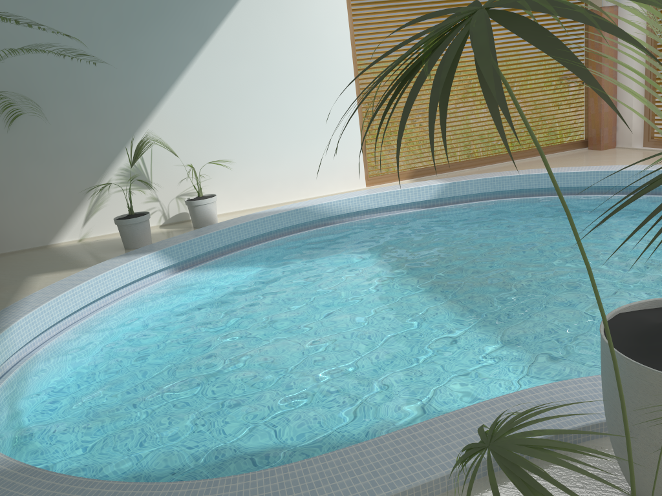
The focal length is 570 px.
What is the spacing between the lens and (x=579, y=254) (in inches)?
213

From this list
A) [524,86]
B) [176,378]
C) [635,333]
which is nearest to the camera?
[635,333]

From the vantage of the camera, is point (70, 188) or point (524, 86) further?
point (524, 86)

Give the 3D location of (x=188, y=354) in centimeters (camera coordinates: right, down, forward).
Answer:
(-108, 80, 432)

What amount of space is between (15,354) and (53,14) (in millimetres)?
4353

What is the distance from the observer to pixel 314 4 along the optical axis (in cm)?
774

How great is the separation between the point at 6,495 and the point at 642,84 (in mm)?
2765

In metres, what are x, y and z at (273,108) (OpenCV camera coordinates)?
(-0.80, -1.91, 7.88)

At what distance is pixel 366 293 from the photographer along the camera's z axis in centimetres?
510

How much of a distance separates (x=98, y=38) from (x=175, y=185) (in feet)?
6.57

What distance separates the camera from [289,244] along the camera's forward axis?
7.04 m

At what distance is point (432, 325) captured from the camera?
4.28 meters

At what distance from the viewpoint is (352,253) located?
635 cm

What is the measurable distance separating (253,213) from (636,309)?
5.79 m

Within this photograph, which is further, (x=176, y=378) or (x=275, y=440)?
(x=176, y=378)

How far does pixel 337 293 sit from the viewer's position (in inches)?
204

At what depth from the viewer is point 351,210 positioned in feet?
25.4

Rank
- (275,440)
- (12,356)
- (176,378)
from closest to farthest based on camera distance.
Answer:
(275,440) → (176,378) → (12,356)

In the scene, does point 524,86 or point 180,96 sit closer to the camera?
point 180,96

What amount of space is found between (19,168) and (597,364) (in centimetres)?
677

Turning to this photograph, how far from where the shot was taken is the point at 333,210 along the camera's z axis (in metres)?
7.66

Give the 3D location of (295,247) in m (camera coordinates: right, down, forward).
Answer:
(-0.43, 0.00, 6.87)

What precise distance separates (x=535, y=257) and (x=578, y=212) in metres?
1.75
